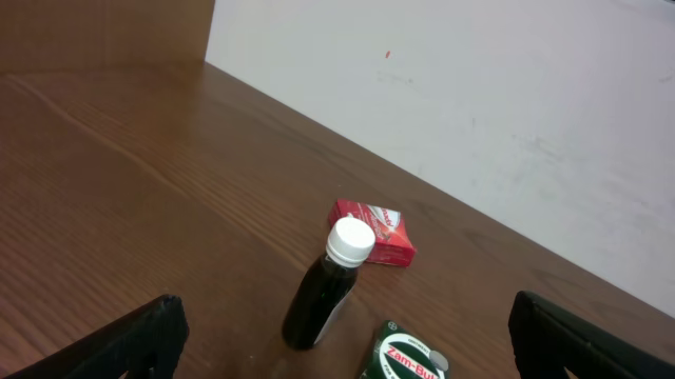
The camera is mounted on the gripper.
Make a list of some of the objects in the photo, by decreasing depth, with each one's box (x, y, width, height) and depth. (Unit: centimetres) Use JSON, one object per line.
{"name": "red box", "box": [328, 199, 89, 68], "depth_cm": 37.1}
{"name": "green Zam-Buk tin", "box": [360, 321, 89, 58], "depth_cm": 26.5}
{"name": "black bottle white cap", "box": [326, 217, 49, 50], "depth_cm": 21.9}

